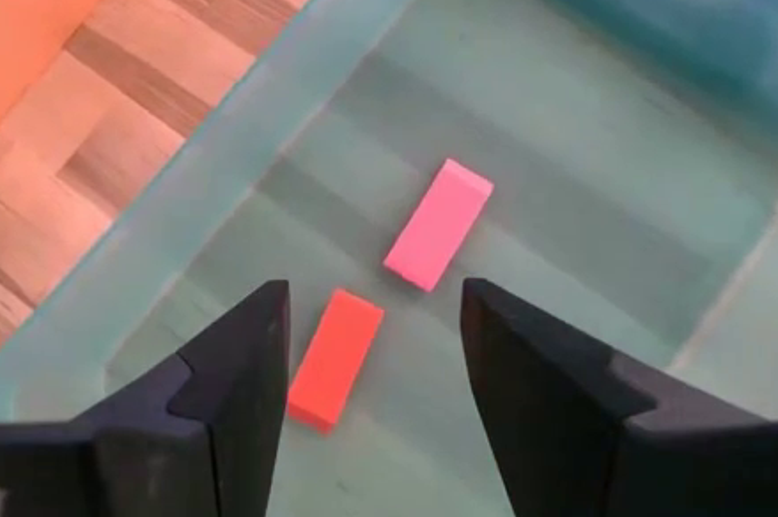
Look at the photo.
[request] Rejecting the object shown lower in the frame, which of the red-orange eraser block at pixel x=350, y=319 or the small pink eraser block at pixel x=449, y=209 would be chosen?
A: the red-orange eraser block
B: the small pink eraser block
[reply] B
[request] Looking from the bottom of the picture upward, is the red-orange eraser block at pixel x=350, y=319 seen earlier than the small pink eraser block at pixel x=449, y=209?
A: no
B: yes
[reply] B
